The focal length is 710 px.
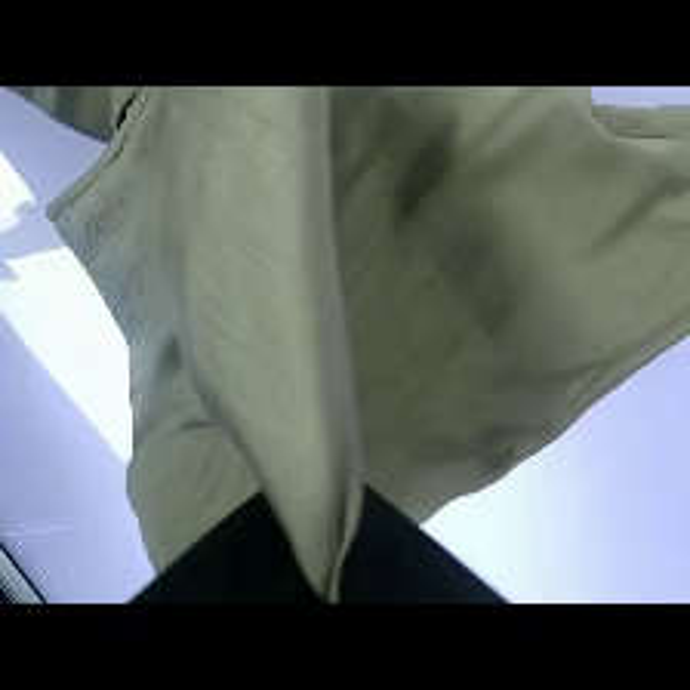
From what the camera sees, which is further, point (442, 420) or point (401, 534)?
point (442, 420)

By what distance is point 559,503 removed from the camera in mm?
406

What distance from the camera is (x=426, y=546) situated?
0.118m

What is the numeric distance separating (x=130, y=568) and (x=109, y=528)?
2.6 centimetres

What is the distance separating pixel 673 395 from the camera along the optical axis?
0.412m

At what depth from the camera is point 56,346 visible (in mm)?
423

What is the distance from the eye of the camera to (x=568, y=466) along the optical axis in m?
0.409

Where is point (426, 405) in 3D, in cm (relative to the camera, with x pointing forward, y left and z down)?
(37.0, -6.7, 1.2)

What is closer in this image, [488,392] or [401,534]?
[401,534]

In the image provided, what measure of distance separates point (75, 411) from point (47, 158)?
6.12 inches

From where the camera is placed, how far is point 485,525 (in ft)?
1.329

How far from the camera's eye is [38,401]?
41.9 cm

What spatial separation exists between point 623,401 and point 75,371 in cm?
32.3

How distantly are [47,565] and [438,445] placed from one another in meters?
0.233

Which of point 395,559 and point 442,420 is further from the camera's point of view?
point 442,420

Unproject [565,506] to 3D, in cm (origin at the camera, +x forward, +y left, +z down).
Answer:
(40.5, -15.2, 7.1)

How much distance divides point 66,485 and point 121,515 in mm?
38

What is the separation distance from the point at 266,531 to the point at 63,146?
1.243 ft

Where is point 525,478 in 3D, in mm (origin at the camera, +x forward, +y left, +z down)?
(408, -130, 56)

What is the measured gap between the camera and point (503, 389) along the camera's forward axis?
37.6cm

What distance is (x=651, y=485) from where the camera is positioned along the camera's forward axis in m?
0.405
